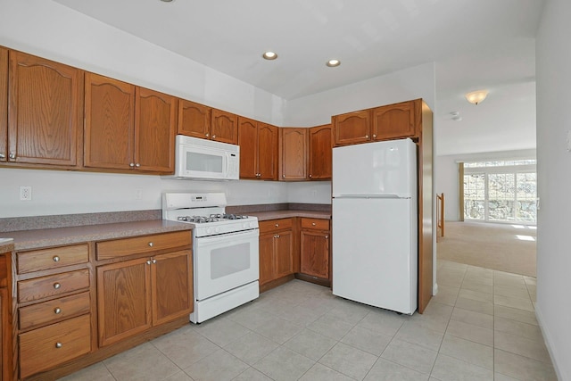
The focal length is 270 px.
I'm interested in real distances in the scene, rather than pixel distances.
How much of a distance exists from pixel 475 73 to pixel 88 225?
455 cm

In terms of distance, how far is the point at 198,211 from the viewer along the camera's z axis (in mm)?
3045

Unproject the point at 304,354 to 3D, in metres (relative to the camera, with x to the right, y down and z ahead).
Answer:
(0.14, 1.21, 2.01)

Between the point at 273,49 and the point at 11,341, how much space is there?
3.00m

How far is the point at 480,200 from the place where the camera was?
9891 millimetres

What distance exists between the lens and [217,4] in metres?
2.16

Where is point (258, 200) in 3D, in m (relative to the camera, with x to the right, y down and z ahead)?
(-0.39, 0.14, 3.93)

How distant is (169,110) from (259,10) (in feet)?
3.91

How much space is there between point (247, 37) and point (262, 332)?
272 cm

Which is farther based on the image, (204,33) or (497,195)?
(497,195)

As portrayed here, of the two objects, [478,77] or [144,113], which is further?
[478,77]

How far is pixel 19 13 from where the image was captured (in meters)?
2.00

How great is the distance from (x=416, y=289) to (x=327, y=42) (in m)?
2.57

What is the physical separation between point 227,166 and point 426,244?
230 cm

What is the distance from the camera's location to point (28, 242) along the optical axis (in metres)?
1.56

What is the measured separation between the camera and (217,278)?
2.53 meters

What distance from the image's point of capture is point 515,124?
5.84 meters

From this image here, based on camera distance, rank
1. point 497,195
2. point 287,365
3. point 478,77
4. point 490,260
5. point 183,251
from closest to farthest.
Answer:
point 287,365 → point 183,251 → point 478,77 → point 490,260 → point 497,195

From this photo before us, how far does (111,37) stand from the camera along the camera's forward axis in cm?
247

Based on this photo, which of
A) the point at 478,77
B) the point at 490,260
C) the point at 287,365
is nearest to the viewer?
the point at 287,365

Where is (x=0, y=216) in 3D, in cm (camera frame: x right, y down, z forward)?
(-200, 18, 191)

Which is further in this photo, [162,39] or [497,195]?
[497,195]

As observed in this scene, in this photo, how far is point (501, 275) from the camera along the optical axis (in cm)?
382
